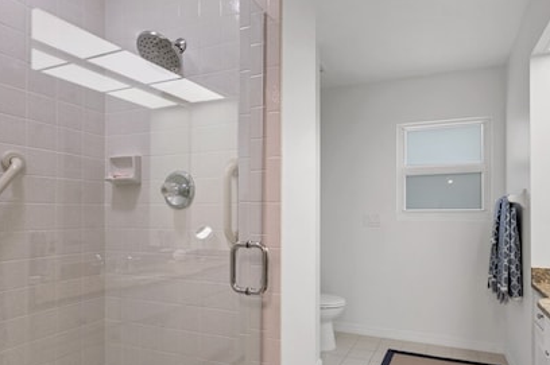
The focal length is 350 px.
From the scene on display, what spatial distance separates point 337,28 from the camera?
99.8 inches

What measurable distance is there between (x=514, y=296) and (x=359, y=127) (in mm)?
2014

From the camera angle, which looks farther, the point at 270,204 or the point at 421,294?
the point at 421,294

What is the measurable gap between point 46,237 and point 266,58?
0.95 m

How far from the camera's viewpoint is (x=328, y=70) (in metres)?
3.19

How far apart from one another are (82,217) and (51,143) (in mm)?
251

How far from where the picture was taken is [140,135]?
4.22ft

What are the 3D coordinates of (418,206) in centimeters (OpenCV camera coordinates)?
(137, 24, 314)

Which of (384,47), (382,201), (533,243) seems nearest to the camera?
(533,243)

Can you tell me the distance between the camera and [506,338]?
258 centimetres

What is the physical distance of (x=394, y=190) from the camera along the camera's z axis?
3.22 metres

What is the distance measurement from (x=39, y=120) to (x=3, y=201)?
263 mm

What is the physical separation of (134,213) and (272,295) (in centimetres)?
57

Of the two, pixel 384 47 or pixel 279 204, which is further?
pixel 384 47

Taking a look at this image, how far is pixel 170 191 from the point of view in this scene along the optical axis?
4.24ft

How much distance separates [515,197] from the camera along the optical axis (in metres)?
2.16

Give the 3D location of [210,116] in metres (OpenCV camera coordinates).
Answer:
(-0.22, -0.23, 1.31)

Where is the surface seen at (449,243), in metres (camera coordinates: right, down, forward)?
(1.59, 0.55, 2.93)

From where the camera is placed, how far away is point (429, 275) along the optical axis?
2.99 metres

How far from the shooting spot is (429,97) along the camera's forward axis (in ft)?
10.3

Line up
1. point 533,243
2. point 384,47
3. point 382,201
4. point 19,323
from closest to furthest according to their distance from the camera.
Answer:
point 19,323
point 533,243
point 384,47
point 382,201

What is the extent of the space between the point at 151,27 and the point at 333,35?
163cm

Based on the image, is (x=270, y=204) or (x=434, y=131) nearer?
(x=270, y=204)
